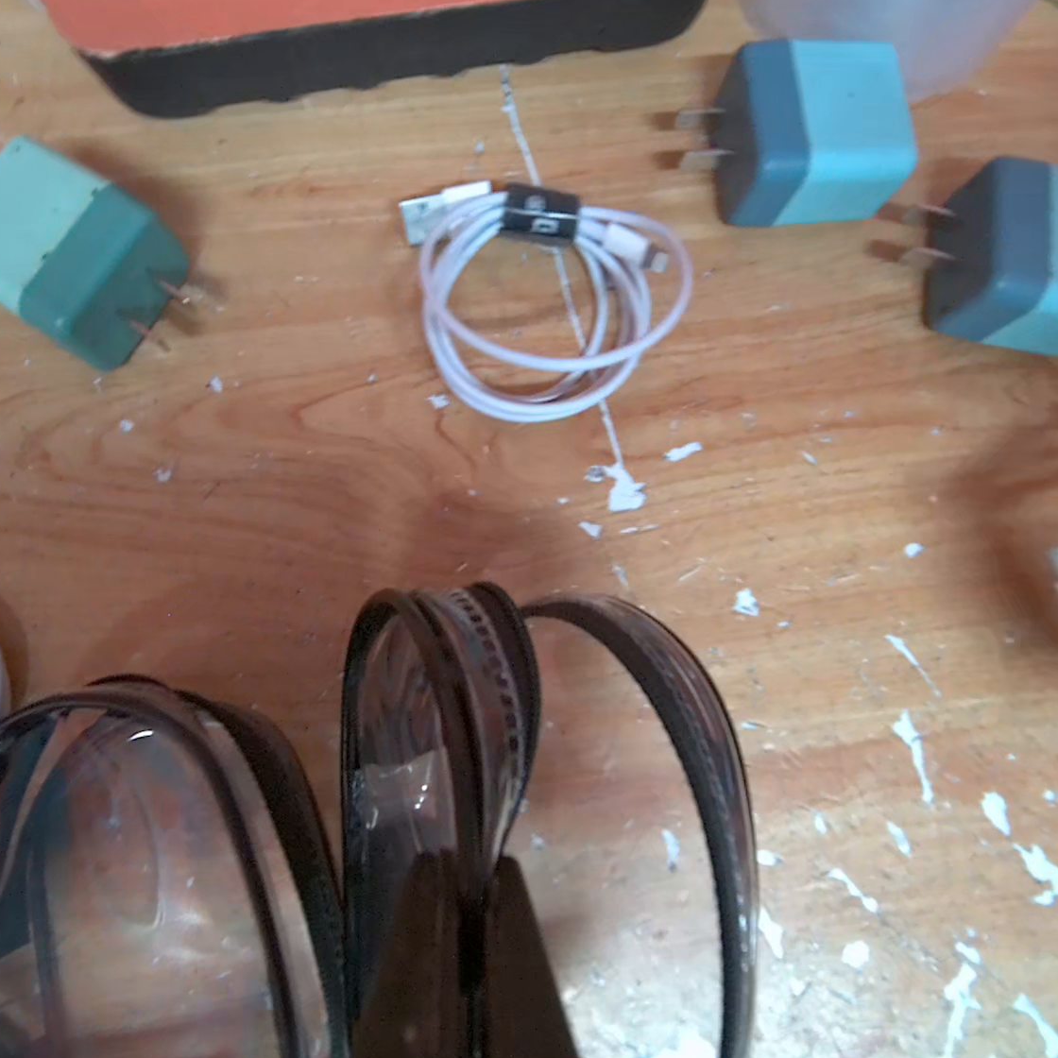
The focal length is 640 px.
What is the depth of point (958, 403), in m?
0.182
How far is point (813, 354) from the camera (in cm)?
18.5
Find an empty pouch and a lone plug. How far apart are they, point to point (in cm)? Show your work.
Empty pouch: at (110, 865), depth ≈ 15.3 cm
Lone plug: at (64, 251), depth ≈ 15.9 cm
Offset in the image plane ≈ 14.2 cm
Depth offset = 15.9 - 15.3 = 0.6 cm
Total distance = √(offset in the image plane² + depth offset²) = √(14.2² + 0.6²) = 14.2 cm
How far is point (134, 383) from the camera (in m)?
0.180
